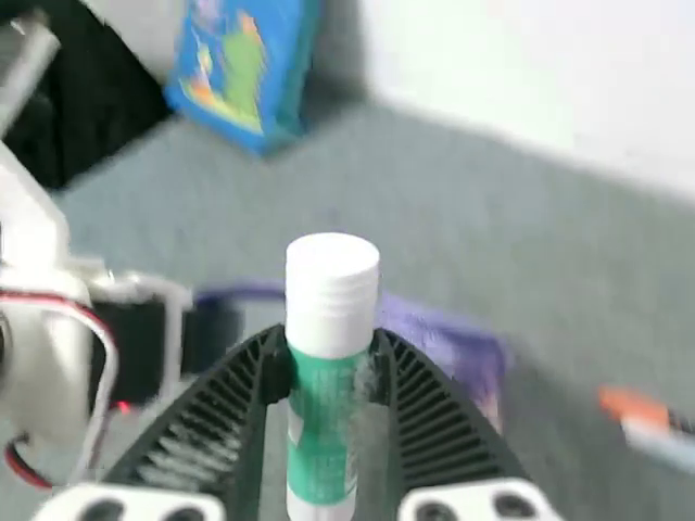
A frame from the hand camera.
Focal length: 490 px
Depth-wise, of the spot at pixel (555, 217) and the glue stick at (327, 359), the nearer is the glue stick at (327, 359).
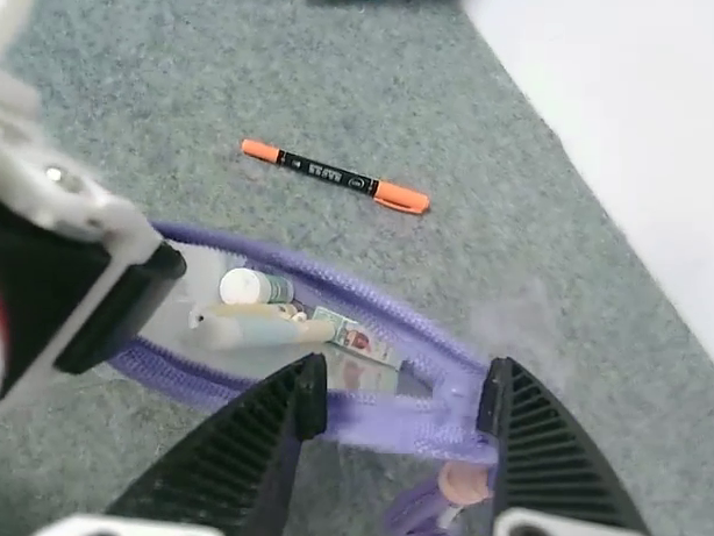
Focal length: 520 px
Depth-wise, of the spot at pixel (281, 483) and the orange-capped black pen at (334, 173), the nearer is the spot at pixel (281, 483).
